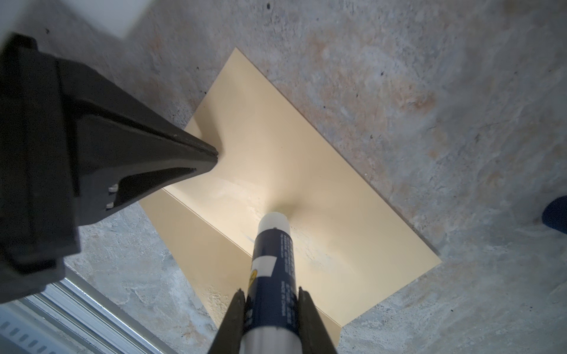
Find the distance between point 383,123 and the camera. Close to 13.6 cm.
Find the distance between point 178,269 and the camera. Close to 18.8 cm.
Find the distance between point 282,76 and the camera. Close to 12.9 cm.
